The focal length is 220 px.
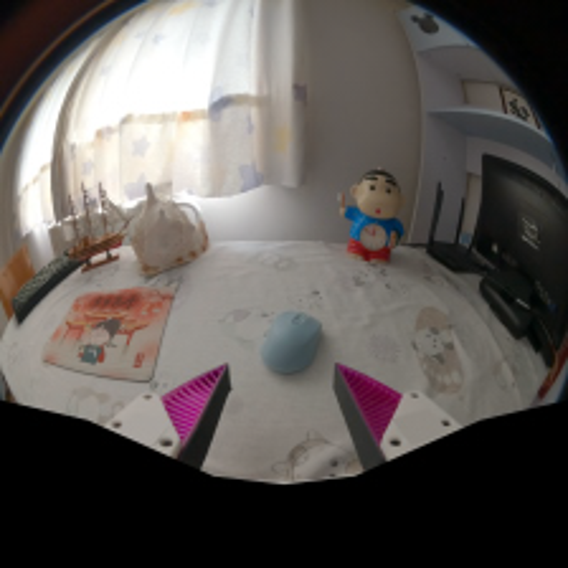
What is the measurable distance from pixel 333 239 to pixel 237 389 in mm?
692

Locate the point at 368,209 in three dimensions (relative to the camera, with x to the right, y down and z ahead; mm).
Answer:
(182, -159, 435)

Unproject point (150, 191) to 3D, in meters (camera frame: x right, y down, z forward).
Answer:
(-0.299, -0.205, 0.399)

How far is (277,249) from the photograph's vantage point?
1.760ft

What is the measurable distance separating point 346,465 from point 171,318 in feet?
1.01

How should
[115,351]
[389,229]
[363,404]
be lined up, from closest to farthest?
1. [363,404]
2. [115,351]
3. [389,229]

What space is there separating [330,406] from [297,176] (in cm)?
61.9

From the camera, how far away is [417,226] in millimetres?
766

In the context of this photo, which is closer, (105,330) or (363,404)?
(363,404)

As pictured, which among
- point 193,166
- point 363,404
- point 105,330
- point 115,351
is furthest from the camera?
point 193,166

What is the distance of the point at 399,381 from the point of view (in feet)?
0.76

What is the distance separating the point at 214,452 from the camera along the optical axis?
15.4cm

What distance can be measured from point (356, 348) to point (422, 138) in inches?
32.27

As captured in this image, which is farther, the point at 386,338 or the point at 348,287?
the point at 348,287

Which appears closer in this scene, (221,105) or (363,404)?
(363,404)

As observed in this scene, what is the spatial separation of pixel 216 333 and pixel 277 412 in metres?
0.14

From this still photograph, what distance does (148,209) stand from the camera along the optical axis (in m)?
0.41

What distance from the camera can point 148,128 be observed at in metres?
0.52

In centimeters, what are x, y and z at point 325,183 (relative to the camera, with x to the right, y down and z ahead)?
(14.2, -34.0, 69.9)

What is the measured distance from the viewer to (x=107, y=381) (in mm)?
191

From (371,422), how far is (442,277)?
1.734ft

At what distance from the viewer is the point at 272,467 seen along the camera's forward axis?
0.15 metres

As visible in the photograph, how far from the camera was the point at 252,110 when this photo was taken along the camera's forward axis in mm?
512
